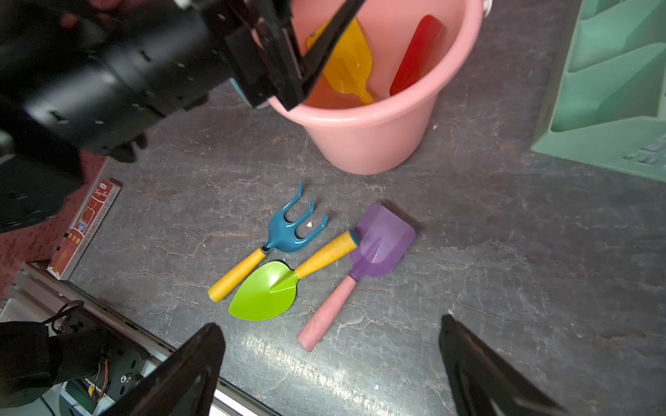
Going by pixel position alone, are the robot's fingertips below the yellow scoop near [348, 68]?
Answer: Yes.
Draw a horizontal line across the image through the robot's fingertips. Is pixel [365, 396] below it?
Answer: Yes.
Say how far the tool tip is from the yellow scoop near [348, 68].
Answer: 32.7cm from the fingertips.
